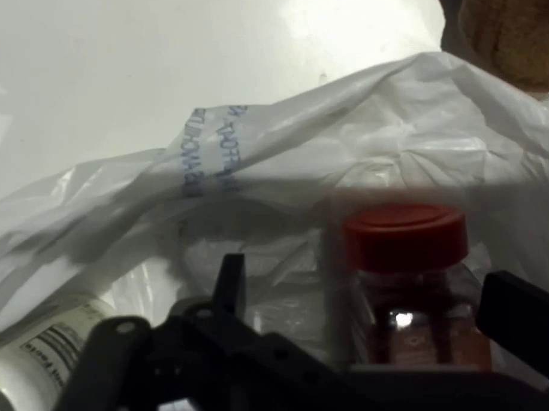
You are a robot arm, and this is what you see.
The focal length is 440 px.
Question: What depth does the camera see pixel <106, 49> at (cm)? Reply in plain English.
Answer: Pixel <106, 49> sits about 18.7 centimeters away.

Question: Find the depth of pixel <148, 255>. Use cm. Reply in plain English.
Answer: About 19.5 centimeters from the camera.

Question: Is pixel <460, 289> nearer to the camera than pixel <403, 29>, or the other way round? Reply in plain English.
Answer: Pixel <460, 289>.

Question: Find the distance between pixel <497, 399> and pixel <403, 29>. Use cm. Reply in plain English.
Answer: It's about 13.8 centimeters.

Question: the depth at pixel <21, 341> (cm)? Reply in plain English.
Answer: 16.0 centimeters from the camera.

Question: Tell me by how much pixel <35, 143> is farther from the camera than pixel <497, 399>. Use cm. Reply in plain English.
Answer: Depth difference is 11.3 centimeters.

